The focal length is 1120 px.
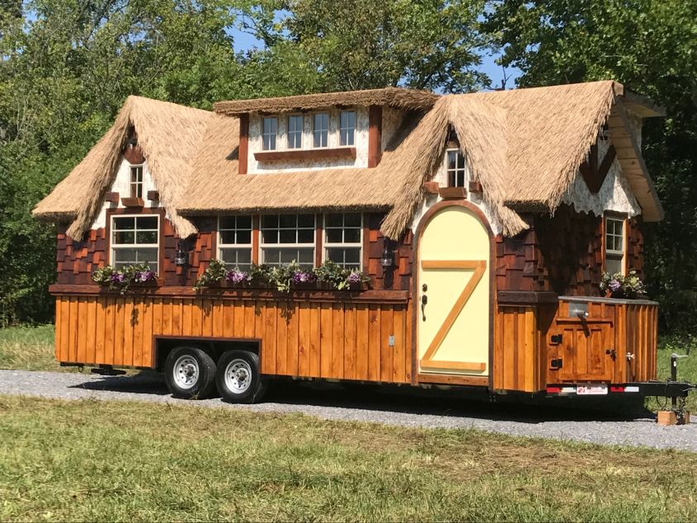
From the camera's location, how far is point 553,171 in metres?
15.6

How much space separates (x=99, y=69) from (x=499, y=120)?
31.4m

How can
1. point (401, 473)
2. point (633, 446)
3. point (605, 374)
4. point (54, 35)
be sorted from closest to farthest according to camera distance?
point (401, 473) → point (633, 446) → point (605, 374) → point (54, 35)

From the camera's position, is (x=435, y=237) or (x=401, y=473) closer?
(x=401, y=473)

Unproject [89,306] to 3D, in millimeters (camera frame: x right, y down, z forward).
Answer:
(-4539, 788, 19625)

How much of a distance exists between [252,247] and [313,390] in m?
3.47

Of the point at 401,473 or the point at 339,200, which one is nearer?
the point at 401,473

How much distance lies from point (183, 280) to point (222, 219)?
1226mm

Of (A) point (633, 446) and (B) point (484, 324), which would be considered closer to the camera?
(A) point (633, 446)

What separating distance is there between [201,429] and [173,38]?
3539 centimetres

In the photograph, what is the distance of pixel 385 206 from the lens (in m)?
16.7

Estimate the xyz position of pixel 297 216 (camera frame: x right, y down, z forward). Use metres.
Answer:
(-0.82, -0.72, 17.92)

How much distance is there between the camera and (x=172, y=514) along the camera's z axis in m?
8.52

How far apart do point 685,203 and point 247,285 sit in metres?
16.1

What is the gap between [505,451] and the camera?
488 inches

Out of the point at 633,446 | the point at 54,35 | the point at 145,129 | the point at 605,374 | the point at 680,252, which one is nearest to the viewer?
the point at 633,446

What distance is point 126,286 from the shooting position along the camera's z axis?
62.5ft

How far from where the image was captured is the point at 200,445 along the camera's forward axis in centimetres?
1201

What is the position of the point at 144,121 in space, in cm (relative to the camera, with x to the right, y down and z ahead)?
(-357, -245, 1962)

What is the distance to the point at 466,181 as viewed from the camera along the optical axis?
54.1 ft

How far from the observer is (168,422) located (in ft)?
46.6

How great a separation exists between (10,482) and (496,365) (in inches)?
312

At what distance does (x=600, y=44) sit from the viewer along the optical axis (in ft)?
90.3
